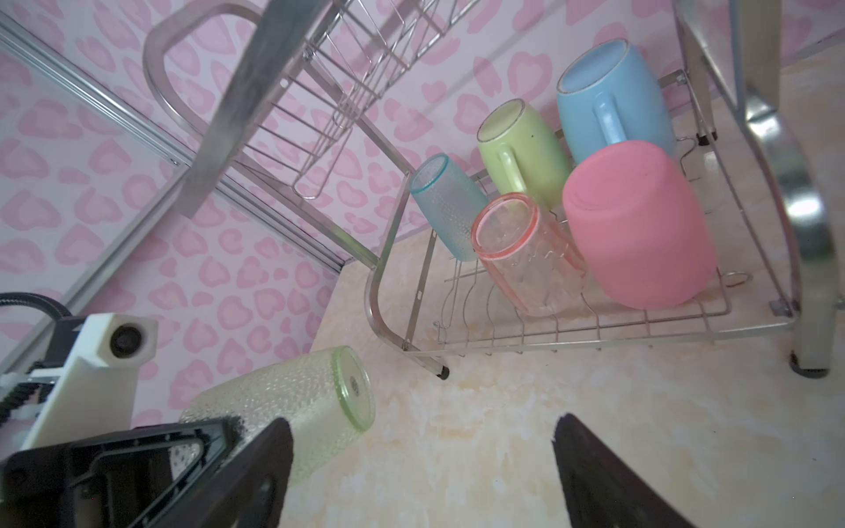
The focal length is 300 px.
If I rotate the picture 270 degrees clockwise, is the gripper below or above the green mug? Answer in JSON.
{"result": "below"}
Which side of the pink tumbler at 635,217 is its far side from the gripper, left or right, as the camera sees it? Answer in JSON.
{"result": "right"}
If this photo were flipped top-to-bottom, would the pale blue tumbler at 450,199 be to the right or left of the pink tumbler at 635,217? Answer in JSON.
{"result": "left"}
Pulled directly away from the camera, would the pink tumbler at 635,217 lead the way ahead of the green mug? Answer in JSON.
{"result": "no"}
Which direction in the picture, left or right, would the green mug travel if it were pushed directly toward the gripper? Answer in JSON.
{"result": "left"}
